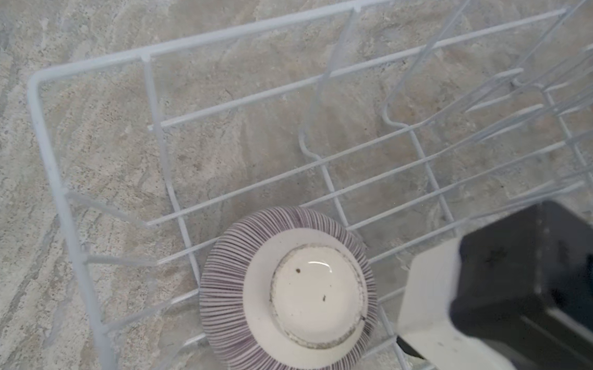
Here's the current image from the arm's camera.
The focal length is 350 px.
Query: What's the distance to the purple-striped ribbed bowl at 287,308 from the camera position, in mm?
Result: 173 mm
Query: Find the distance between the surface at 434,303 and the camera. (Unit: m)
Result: 0.104 m
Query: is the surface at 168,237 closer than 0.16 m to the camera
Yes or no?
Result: No
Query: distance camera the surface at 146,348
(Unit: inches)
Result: 8.4 in
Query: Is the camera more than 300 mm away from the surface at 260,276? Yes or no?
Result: No
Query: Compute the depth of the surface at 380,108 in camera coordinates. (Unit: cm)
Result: 32.6 cm
